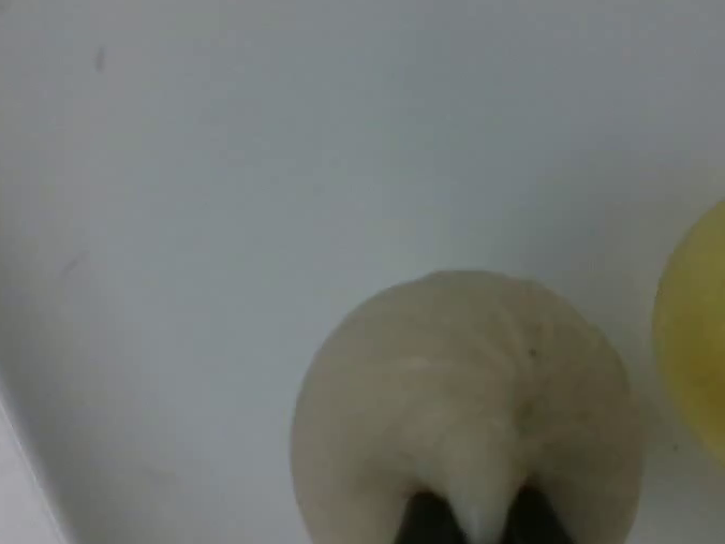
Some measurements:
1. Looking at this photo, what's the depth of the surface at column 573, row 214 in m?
About 0.181 m.
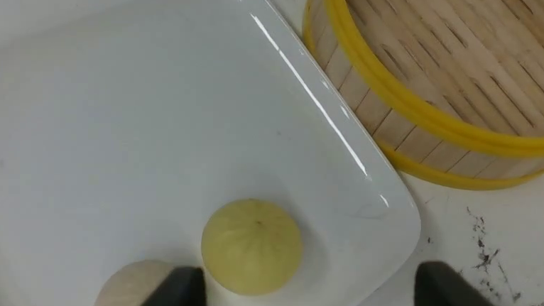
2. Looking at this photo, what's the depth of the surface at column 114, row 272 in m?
About 0.337 m.
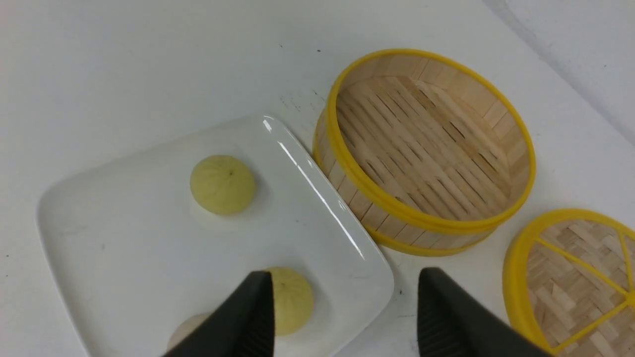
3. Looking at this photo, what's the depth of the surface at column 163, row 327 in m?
About 0.347 m.
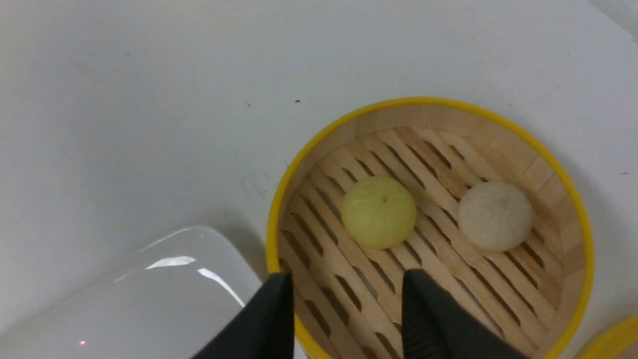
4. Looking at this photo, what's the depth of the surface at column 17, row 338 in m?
About 0.340 m.
